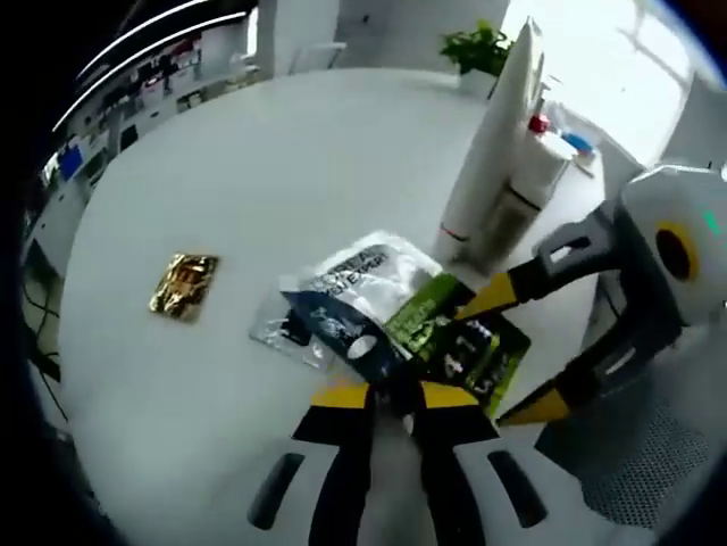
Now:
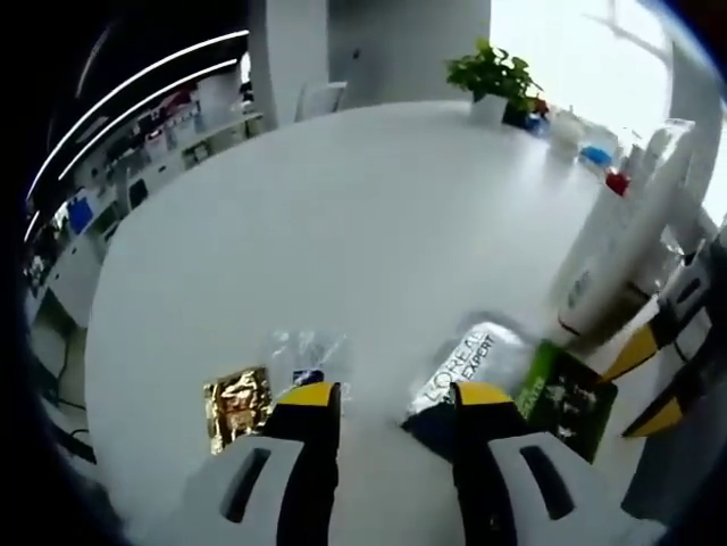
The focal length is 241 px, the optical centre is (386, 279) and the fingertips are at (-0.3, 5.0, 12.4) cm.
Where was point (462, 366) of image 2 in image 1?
[348, 273]
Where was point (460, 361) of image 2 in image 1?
[350, 267]
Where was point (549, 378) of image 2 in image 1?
[442, 304]
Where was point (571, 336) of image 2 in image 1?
[457, 243]
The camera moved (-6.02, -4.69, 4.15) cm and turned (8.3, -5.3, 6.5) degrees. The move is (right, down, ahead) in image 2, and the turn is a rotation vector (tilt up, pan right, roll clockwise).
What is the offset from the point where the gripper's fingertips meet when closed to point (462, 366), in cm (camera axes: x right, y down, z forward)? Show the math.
In image 1: (348, 273)
Lens distortion: small
With the camera's turn undone = (348, 273) rotated by (-8.3, 5.3, -6.5) degrees = (372, 311)
Parallax in x = 372 - 462 = -90 px
Pixels from centre = 372 - 386 = -14 px
Depth = (focal length × move right - pixels from centre × move ahead) / parallax = (241 × (-6.02) - (-14) × 4.15) / (-90) = (-1450.82 - (-58.1)) / (-90) = -1392.72 / (-90) = 15.5 cm
Right of the camera ≈ 5.3 cm
Down from the camera ≈ 6.0 cm
From the fingertips = (right, down, depth) - fingertips = (5.3, 6.0, 15.5) - (-0.3, 5.0, 12.4) = (5.6, 1.0, 3.1) cm
If I closed now, would that point be between the fingertips? no
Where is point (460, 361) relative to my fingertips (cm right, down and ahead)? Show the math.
In image 1: (350, 267)
Lens distortion: too large to triangulate
Depth by eye ≈ 15.5 cm
Right of the camera ≈ 5.1 cm
Down from the camera ≈ 5.6 cm
From the fingertips = (right, down, depth) - fingertips = (5.1, 5.6, 15.5) - (-0.3, 5.0, 12.4) = (5.4, 0.6, 3.1) cm
If I closed now, would that point be between the fingertips? no
